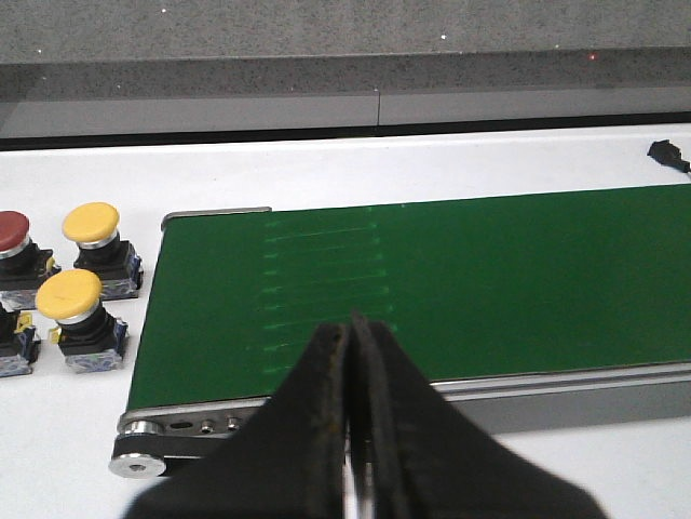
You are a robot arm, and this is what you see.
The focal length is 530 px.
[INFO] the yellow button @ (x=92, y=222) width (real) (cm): 4
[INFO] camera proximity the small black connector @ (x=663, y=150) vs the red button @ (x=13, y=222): red button
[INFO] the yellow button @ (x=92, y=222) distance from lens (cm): 38
